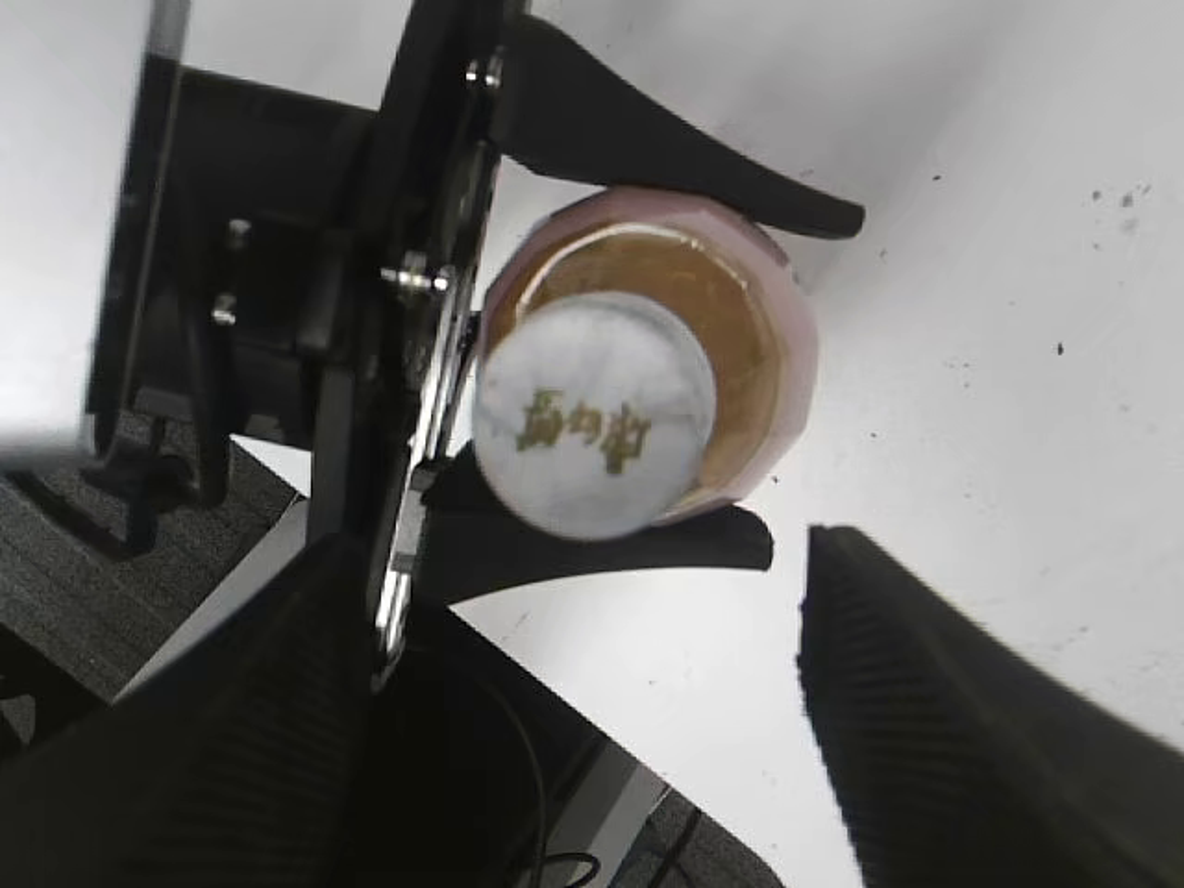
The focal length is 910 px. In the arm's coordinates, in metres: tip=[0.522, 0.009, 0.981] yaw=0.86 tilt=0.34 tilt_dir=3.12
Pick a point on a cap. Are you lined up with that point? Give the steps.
Cap: at (592, 419)
Where the gripper would land: (635, 511)
Gap right in the picture ≈ 0.004 m
Gap up in the picture ≈ 0.028 m
Picture right, in the arm's axes = (cos(yaw), sin(yaw)) = (cos(0.86), sin(0.86)) = (0.652, 0.758)
Picture up, in the arm's axes = (-sin(yaw), cos(yaw)) = (-0.758, 0.652)
Move = gap right · picture right + gap up · picture up = 0.004 · (0.652, 0.758) + 0.028 · (-0.758, 0.652) = (-0.019, 0.021) m
New position = tip + move = (0.522, 0.009) + (-0.019, 0.021) = (0.503, 0.030) m
Length of the move = √((-0.019)² + 0.021²) = 0.028 m
Lined up (within 0.02 m)? 0.028 ≥ 0.02, so no
